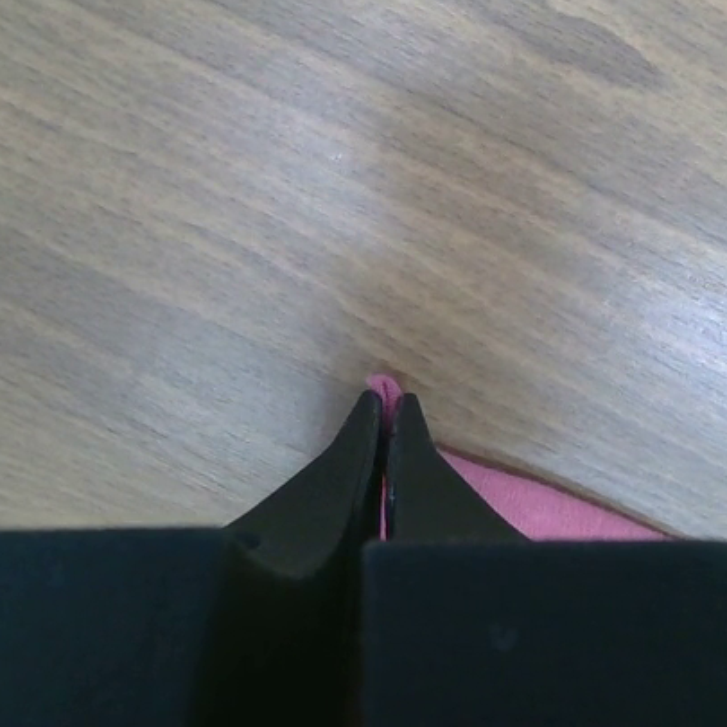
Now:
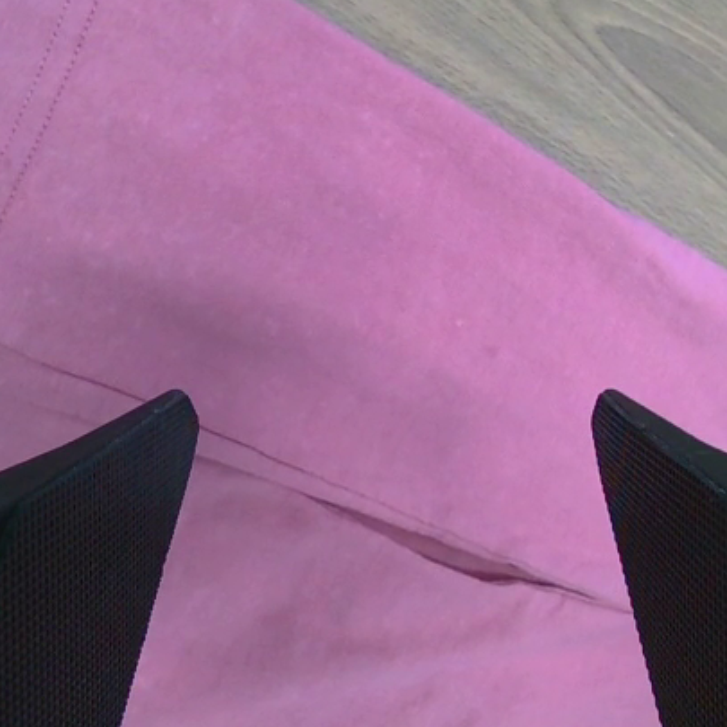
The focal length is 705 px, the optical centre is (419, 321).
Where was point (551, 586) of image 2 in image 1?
out of view
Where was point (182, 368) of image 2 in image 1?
out of view
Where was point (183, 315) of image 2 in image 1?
out of view
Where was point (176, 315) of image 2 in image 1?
out of view
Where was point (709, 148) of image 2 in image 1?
out of view
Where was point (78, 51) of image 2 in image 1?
out of view
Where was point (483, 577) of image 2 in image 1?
out of view
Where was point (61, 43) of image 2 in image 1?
out of view
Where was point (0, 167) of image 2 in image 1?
out of view
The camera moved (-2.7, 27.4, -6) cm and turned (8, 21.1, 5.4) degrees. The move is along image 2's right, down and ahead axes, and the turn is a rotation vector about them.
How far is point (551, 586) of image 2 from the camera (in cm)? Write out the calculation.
Match in image 1: out of view, so can't triangulate
Estimated depth ≈ 24.9 cm
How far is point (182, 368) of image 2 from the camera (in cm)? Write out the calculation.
Match in image 1: out of view, so can't triangulate
Estimated depth ≈ 20.1 cm
